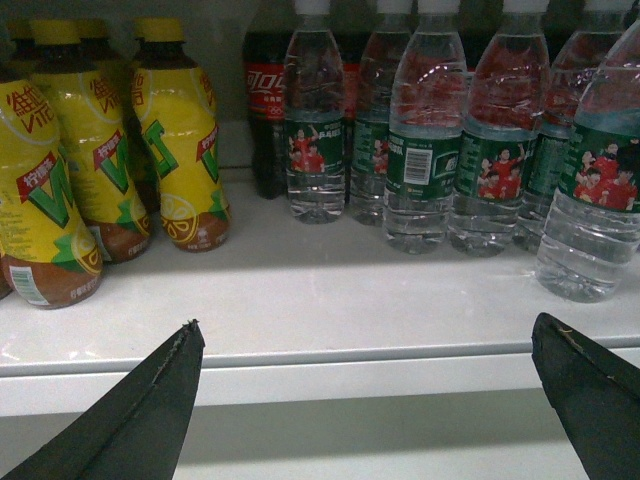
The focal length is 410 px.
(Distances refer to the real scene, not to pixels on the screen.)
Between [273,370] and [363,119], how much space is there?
25.7 centimetres

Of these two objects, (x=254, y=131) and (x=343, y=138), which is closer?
(x=343, y=138)

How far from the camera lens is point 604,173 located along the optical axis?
0.277m

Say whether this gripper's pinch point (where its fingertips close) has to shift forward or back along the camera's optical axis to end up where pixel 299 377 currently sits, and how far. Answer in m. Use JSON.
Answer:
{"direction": "forward", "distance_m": 0.186}

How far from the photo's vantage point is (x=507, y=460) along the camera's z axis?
47.4 centimetres

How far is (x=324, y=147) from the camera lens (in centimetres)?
41.1

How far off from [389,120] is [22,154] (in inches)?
11.50

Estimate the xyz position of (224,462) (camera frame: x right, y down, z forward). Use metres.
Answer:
(-0.123, 0.250, 0.473)

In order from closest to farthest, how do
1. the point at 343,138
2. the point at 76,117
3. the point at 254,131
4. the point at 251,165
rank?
the point at 76,117 < the point at 343,138 < the point at 254,131 < the point at 251,165

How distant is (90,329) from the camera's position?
1.010ft

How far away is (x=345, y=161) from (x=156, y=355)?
1.271 ft

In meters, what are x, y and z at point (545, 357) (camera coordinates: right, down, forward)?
(0.052, 0.026, 0.095)

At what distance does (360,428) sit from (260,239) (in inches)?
10.63

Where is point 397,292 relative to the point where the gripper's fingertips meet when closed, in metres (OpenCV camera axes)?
(0.051, 0.014, 0.249)

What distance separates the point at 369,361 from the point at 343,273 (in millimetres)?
106

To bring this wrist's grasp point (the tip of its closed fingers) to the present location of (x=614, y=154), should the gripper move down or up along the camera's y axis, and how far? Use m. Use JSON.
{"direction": "up", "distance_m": 0.088}

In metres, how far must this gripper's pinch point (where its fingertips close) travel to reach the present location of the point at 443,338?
0.218

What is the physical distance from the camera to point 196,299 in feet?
1.119

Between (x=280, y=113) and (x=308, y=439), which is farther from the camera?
(x=308, y=439)

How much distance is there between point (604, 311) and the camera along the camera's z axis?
322mm

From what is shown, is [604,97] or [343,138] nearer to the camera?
[604,97]

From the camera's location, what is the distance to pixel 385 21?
35.6 cm

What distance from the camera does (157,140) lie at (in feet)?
1.110

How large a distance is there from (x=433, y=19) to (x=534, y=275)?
0.776ft

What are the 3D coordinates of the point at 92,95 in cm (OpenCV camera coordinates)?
(-18.6, -12.3, 31.5)

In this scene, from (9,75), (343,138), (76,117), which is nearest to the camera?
(9,75)

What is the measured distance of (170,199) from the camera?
0.373 m
